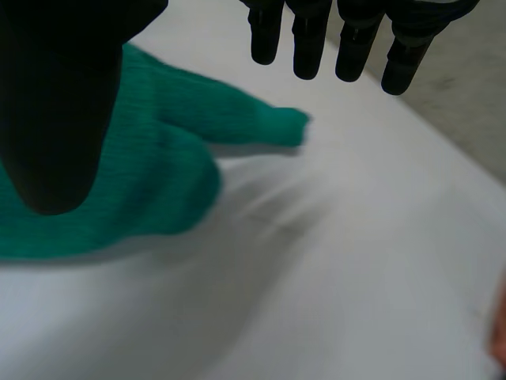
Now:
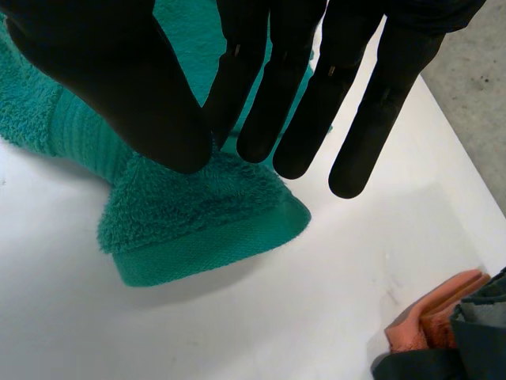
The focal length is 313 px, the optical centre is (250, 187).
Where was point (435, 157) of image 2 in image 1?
[435, 160]
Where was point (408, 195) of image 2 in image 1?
[435, 205]
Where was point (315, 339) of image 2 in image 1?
out of view
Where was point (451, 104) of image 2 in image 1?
[424, 108]
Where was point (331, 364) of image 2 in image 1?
out of view
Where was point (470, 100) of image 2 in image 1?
[440, 99]
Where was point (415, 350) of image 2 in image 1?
out of view
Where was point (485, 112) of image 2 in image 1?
[456, 106]
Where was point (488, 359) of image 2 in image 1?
out of view
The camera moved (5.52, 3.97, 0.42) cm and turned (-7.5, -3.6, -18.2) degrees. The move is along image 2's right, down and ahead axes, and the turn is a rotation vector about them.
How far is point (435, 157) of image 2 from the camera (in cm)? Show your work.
Match in image 1: (435, 160)
Lens distortion: small
With the camera's turn undone = (435, 160) rotated by (7.5, 3.6, 18.2) degrees = (470, 183)
Disparity in x = 470 − 435 = 35 px
Pixels from centre = 470 − 250 = 220 px
Depth = (focal length × move right − pixels from centre × move ahead) / disparity = (313 × 5.52 − 220 × 0.42) / 35 = (1727.76 − 92.4) / 35 = 1635.36 / 35 = 46.7 cm
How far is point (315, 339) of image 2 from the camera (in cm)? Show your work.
Match in image 1: out of view, so can't triangulate
Depth by eye ≈ 22.4 cm
